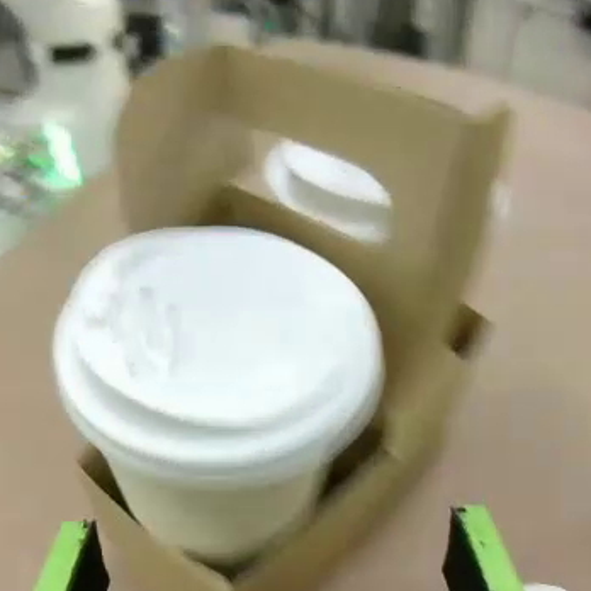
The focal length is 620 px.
Q: need width of the white paper cup seen at [216, 350]
Give it in cm.
A: About 8.1 centimeters.
